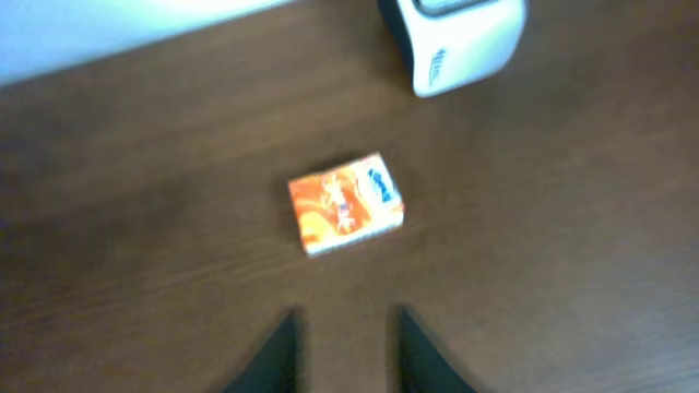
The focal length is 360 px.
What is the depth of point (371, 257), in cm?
26.2
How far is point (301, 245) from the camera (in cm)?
26.8
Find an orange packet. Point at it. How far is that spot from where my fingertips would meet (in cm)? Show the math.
Where the fingertips would meet: pixel (347, 322), depth ~ 9.5 cm
Orange packet: pixel (345, 198), depth ~ 24.8 cm
Ahead = object depth - fingertip depth = 24.8 - 9.5 = 15.3 cm
Right of the fingertips ~ -0.3 cm
Down from the fingertips ~ -3.3 cm
Distance = sqrt(ahead**2 + right**2 + down**2) = sqrt(15.3**2 + (-0.3)**2 + (-3.3)**2) = 15.7 cm
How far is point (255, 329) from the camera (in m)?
0.25
